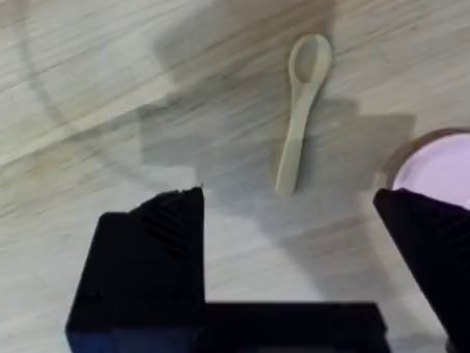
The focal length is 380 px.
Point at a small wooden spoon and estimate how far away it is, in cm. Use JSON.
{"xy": [301, 110], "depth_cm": 25.2}
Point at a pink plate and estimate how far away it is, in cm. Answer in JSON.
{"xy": [453, 171], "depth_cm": 25.9}
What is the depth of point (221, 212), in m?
0.288
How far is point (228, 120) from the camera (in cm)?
25.8
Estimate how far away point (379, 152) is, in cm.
26.2
